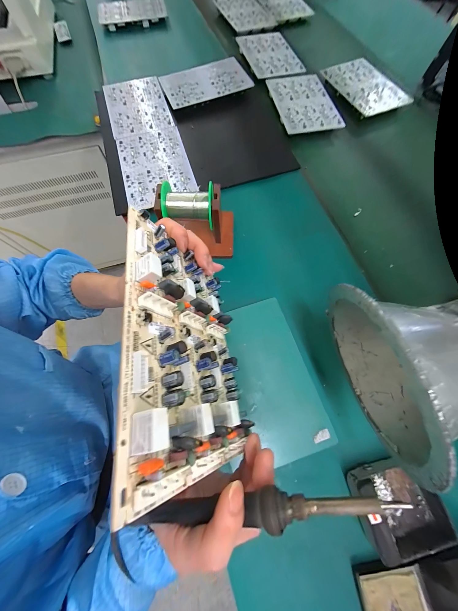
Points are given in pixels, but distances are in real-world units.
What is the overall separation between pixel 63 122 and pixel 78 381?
0.73 m

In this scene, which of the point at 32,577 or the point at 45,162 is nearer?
the point at 32,577

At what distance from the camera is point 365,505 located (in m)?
0.12

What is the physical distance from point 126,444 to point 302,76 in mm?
811

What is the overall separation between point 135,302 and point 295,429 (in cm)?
27.2

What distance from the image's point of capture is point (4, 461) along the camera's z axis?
18.3 centimetres

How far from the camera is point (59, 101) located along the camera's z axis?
590mm

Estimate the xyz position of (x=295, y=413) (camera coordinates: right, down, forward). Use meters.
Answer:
(0.094, 0.154, 0.289)

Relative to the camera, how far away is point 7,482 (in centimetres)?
17.6

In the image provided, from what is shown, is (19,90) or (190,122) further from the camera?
(19,90)

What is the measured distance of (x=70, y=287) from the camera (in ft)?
0.93

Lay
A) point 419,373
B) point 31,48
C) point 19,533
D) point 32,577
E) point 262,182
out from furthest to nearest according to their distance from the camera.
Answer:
1. point 31,48
2. point 262,182
3. point 32,577
4. point 19,533
5. point 419,373

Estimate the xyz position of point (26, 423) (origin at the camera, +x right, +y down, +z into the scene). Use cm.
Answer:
(-22.6, 13.1, 22.7)

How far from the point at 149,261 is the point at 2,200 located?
2.933ft

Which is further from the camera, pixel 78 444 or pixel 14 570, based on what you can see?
pixel 78 444

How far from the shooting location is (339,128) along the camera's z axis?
0.47m

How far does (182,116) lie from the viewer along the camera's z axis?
497 millimetres

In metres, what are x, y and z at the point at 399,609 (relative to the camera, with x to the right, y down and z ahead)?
(0.182, 0.326, 0.218)

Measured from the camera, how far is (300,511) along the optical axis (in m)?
0.13

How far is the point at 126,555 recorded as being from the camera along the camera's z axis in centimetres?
17.6

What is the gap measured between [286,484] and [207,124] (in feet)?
2.36

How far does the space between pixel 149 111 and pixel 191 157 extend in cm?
12.8

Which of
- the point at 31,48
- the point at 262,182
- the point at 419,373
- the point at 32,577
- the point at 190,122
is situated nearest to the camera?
the point at 419,373
